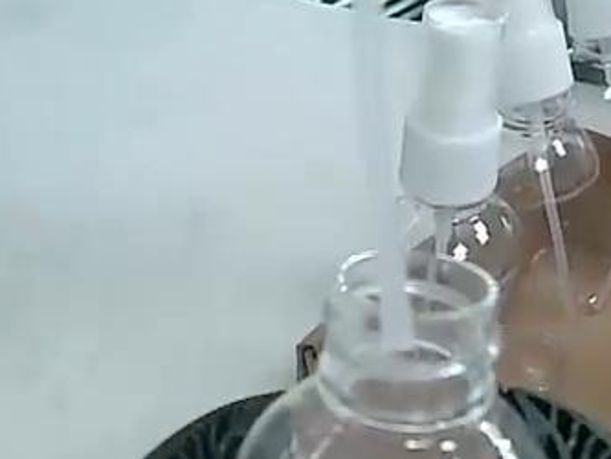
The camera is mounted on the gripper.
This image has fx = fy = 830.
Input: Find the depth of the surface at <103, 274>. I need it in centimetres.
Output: Approx. 35 centimetres.
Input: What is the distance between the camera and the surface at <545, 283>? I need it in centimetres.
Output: Approx. 32 centimetres.
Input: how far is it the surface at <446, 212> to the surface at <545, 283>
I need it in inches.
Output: Approx. 6 inches.
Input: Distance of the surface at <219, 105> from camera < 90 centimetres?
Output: Yes.
